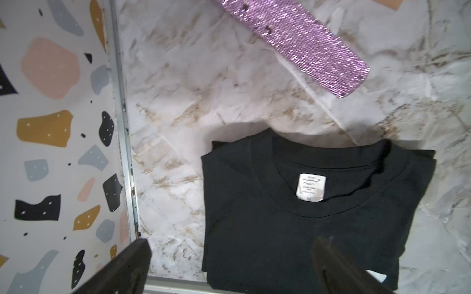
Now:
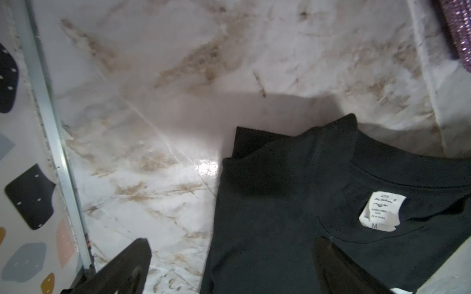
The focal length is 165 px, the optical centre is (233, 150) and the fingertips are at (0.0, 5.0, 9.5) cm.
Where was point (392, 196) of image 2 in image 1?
[316, 177]
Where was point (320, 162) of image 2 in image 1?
[255, 156]
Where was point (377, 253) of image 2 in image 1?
[330, 228]
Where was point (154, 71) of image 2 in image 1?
[171, 118]
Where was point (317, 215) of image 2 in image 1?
[268, 194]
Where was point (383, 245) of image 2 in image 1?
[332, 221]
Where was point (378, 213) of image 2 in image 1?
[309, 189]
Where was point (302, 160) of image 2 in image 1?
[243, 155]
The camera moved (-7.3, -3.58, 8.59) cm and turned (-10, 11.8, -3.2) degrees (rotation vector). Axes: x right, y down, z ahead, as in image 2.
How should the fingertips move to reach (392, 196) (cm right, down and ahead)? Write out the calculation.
In image 1: (316, 177)
Lens distortion: small
With the camera's turn undone = (316, 177) rotated by (10, -11.8, 3.2) degrees = (275, 150)
Parallax in x = 275 - 392 = -117 px
Pixels from centre = 275 - 233 = 42 px
Depth = (focal length · move right - pixels from centre · move ahead) / parallax = (165 · (-7.3) - 42 · 8.59) / (-117) = (-1204.5 - 360.78) / (-117) = -1565.28 / (-117) = 13.4 cm
Right of the camera ≈ 13.0 cm
Down from the camera ≈ 3.4 cm
From the fingertips = (right, down, depth) - fingertips = (13.0, 3.4, 13.4) - (0.0, 5.0, 9.5) = (13.0, -1.6, 3.9) cm
Would the fingertips close on that exact spot? no
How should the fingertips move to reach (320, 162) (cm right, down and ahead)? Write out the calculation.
In image 1: (255, 156)
Lens distortion: small
With the camera's turn undone = (255, 156) rotated by (10, -11.8, 3.2) degrees = (221, 127)
Parallax in x = 221 - 320 = -99 px
Pixels from centre = 221 - 233 = -12 px
Depth = (focal length · move right - pixels from centre · move ahead) / parallax = (165 · (-7.3) - (-12) · 8.59) / (-99) = (-1204.5 - (-103.08)) / (-99) = -1101.42 / (-99) = 11.1 cm
Right of the camera = (x - centre x) · depth / focal length = (320 - 233) · 11.1 / 165 = 5.9 cm
Down from the camera = (y - centre y) · depth / focal length = (162 - 150) · 11.1 / 165 = 0.8 cm
From the fingertips = (right, down, depth) - fingertips = (5.9, 0.8, 11.1) - (0.0, 5.0, 9.5) = (5.9, -4.2, 1.6) cm
Would the fingertips close on that exact spot? no
